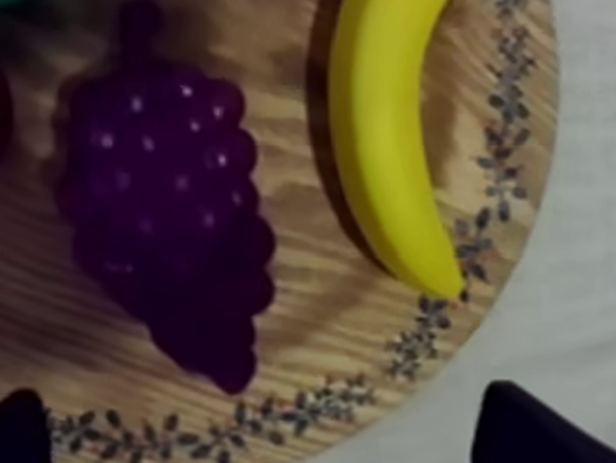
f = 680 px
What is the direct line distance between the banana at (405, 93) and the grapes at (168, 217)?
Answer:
about 93 mm
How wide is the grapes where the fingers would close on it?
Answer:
about 62 mm
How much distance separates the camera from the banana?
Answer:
about 226 mm
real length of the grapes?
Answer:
about 128 mm
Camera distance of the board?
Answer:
about 256 mm
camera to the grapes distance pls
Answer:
about 207 mm
